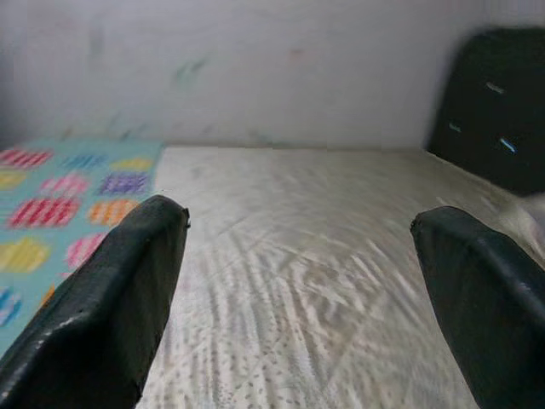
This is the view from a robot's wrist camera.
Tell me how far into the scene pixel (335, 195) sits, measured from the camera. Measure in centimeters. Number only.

107.9

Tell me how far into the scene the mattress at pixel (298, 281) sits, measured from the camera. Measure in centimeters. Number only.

67.5

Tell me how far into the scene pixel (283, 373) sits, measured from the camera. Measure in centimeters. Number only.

48.7

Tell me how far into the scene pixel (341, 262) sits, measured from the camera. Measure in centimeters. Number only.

75.1

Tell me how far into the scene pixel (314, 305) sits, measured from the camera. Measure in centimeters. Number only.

62.0

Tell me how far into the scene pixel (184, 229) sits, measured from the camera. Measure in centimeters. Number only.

10.2

